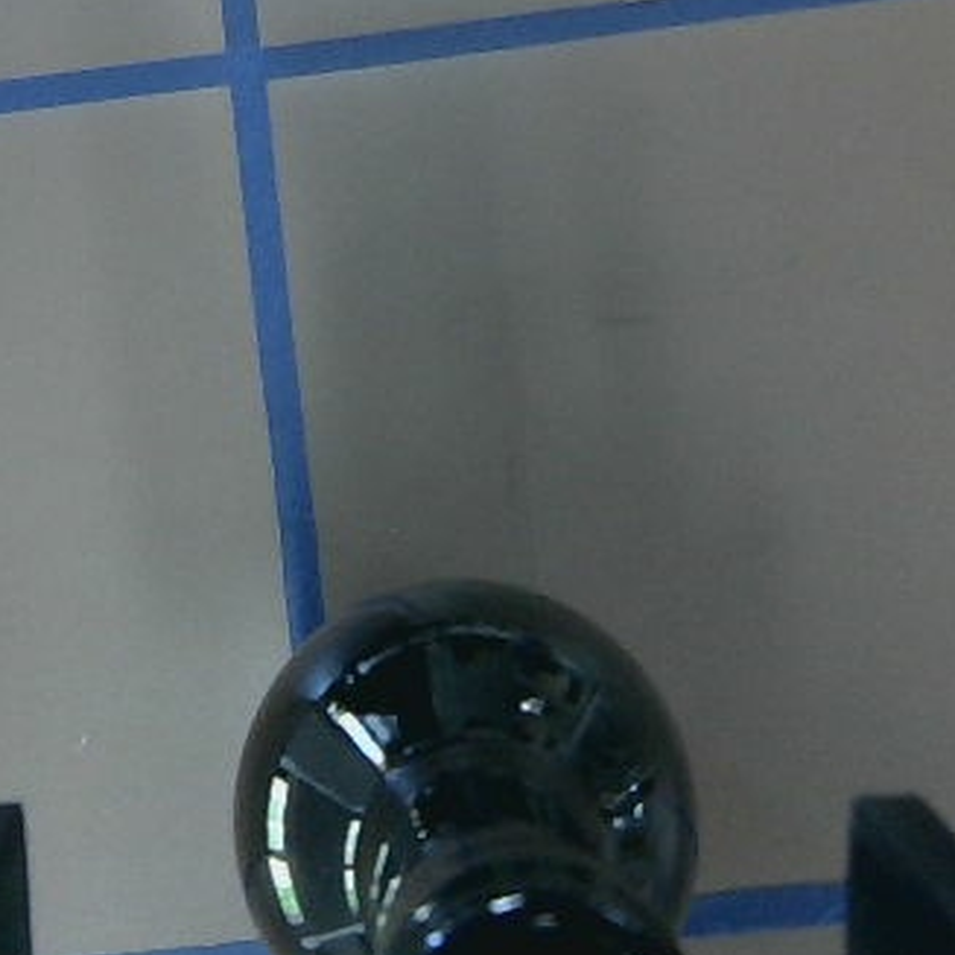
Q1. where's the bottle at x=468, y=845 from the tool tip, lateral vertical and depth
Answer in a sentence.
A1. Expressed in the hand's own frame, the displacement to the bottle at x=468, y=845 is 0.6 centimeters right, 0.5 centimeters down and 0.7 centimeters forward.

